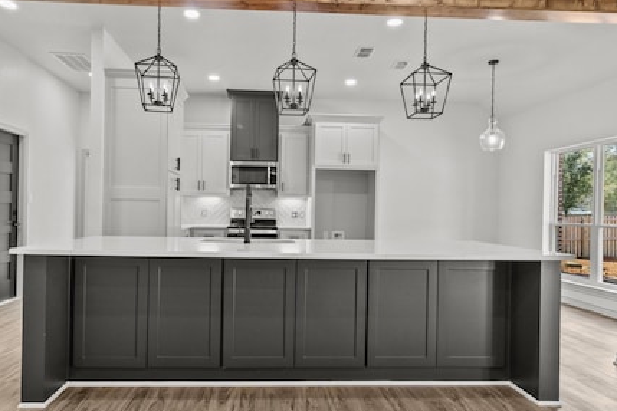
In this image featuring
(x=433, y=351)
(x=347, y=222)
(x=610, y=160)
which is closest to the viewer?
(x=433, y=351)

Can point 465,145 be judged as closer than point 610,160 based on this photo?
No

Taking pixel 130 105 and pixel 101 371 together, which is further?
pixel 130 105

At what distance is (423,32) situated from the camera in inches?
185

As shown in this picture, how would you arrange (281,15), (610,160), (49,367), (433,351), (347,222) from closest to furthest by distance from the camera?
(49,367) → (433,351) → (281,15) → (610,160) → (347,222)

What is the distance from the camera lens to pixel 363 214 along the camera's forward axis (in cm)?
727

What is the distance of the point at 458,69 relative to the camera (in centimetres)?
586

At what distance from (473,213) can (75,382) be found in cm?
630

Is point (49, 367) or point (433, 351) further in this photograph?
point (433, 351)

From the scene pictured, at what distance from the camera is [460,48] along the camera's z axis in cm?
513

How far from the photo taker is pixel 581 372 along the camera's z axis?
12.0 ft

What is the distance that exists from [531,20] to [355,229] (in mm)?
3842

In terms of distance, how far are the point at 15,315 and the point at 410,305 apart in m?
4.17

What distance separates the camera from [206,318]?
3.02 metres

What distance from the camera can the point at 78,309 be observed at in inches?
116

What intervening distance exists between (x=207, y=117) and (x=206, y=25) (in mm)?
2628

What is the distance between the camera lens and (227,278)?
10.00 ft

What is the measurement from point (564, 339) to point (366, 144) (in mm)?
3418

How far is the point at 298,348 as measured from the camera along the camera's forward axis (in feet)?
10.2

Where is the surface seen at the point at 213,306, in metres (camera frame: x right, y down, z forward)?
(-0.63, 0.67, 3.03)

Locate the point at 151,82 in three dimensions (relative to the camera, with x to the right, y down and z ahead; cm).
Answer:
(-107, -83, 315)

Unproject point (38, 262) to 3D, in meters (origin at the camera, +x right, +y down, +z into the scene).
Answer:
(-1.58, 0.33, 2.62)

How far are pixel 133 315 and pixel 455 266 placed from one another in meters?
2.16
